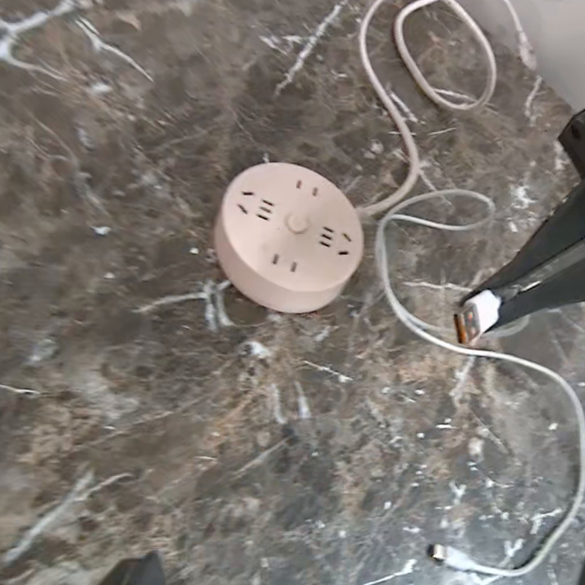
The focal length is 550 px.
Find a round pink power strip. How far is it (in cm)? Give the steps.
Pixel: (290, 236)
Endpoints: (223, 199), (350, 276)
Size in the image = sqrt((350 - 223)^2 + (276 - 199)^2) = 149 px
Real size ≈ 9.7 cm
Depth = focal length * real size / size in the image = 550 * 9.7 / 149 = 35.8 cm
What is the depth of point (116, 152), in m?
0.38
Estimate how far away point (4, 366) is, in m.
0.29
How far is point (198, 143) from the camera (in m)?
0.42
